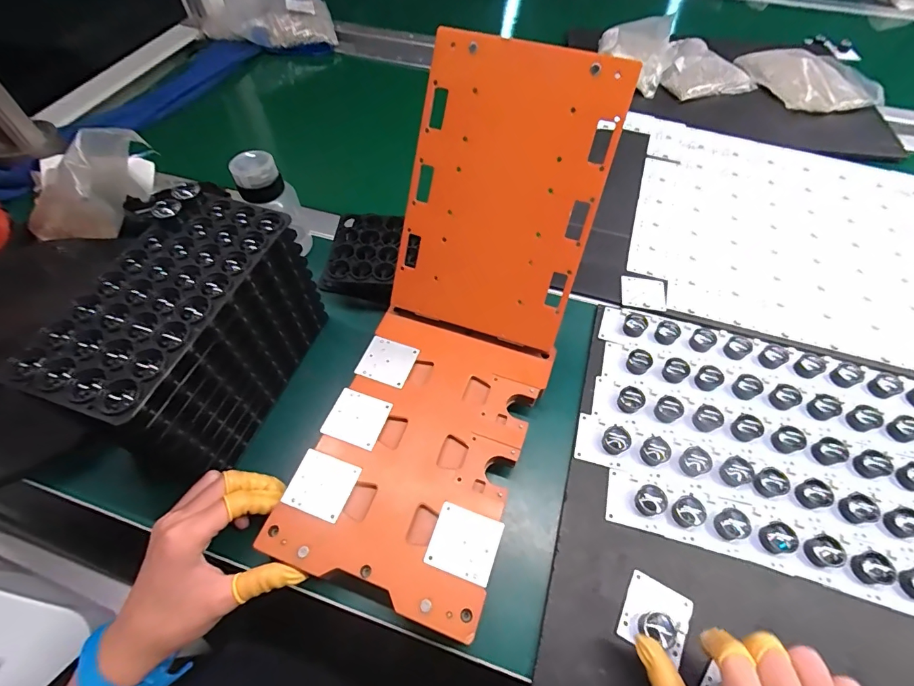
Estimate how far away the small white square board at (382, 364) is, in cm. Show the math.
Edges: (363, 354), (410, 370)
True size ≈ 4.7 cm
Size in pixels = √((410 - 363)² + (370 - 354)²) = 50 px
Focal length ≈ 430 px
Depth = focal length × true size / size in pixels = 430 × 4.7 / 50 = 40.4 cm
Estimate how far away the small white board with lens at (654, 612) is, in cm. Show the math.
Edges: (634, 570), (676, 668)
True size ≈ 7.6 cm
Size in pixels = √((676 - 634)² + (668 - 570)²) = 107 px
Depth = focal length × true size / size in pixels = 430 × 7.6 / 107 = 30.5 cm
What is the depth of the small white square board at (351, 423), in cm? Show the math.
Edges: (331, 409), (382, 428)
True size ≈ 4.7 cm
Size in pixels = √((382 - 331)² + (428 - 409)²) = 54 px
Depth = focal length × true size / size in pixels = 430 × 4.7 / 54 = 37.4 cm
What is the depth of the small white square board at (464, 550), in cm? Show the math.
Edges: (432, 532), (495, 556)
True size ≈ 5.0 cm
Size in pixels = √((495 - 432)² + (556 - 532)²) = 67 px
Depth = focal length × true size / size in pixels = 430 × 5.0 / 67 = 32.1 cm
